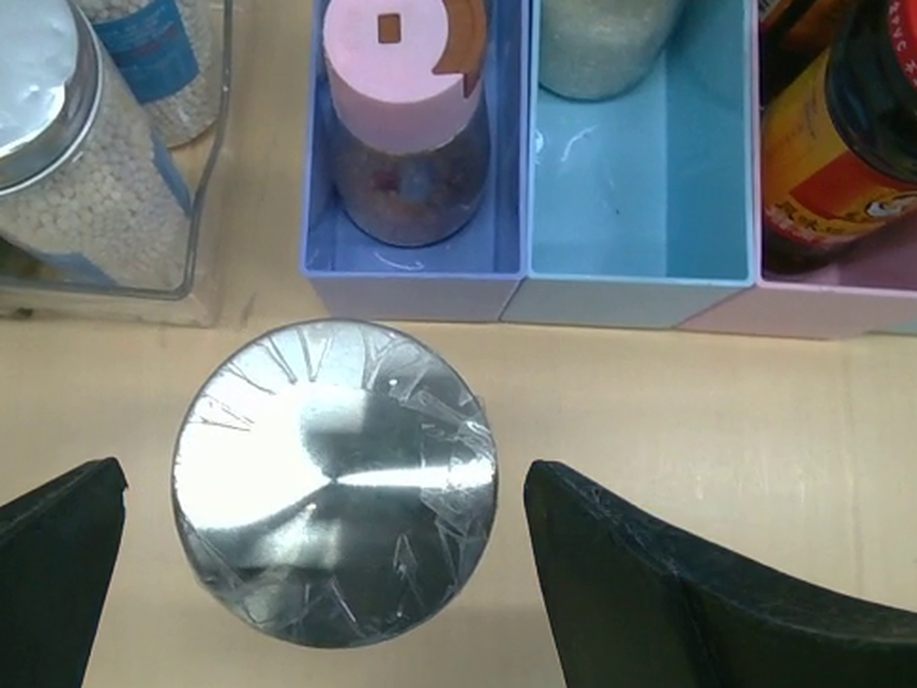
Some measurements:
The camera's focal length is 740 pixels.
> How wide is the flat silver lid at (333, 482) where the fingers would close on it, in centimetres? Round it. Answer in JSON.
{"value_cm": 7}
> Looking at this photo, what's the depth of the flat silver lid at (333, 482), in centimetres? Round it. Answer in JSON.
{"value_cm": 15}
